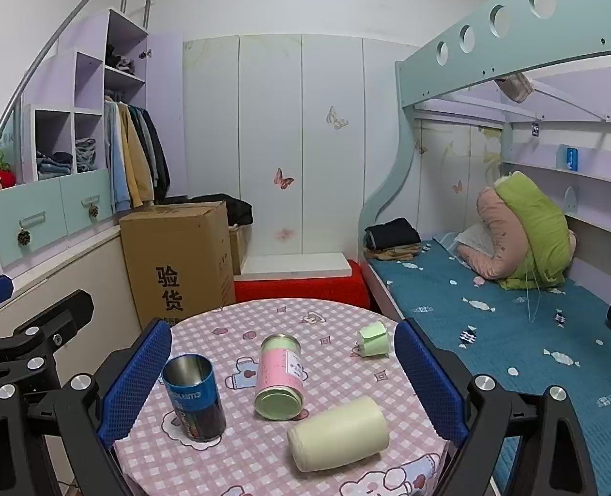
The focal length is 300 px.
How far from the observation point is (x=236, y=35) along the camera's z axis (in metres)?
1.518

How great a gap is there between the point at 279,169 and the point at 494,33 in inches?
56.83

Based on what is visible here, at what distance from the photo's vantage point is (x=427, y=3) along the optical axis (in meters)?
1.482

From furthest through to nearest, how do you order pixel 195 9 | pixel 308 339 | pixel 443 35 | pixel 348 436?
pixel 195 9 > pixel 443 35 > pixel 308 339 > pixel 348 436

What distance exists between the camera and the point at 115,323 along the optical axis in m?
1.098

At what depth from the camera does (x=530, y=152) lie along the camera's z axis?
154.5cm

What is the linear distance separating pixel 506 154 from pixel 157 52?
2.550m

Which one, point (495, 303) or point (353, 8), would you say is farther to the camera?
point (353, 8)

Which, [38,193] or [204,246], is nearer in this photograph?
[38,193]

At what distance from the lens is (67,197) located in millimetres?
888

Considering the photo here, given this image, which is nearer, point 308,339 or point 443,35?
point 308,339

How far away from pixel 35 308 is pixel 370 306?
1.629 metres

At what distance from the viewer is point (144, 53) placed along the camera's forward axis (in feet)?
4.603

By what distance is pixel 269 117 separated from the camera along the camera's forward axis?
5.619ft

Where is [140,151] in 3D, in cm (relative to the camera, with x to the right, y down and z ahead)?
(-85.0, -50.2, 131.6)

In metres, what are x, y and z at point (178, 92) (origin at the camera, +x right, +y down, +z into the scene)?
(-0.777, -0.968, 1.548)

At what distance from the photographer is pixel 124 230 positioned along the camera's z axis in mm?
1139

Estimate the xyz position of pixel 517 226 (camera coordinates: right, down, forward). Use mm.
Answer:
(1110, -101, 1258)

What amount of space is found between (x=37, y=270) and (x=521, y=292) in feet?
6.852

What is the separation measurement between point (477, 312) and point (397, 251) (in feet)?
2.238

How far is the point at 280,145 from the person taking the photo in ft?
5.815

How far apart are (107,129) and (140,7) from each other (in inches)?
43.50

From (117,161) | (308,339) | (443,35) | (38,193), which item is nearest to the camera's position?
(308,339)
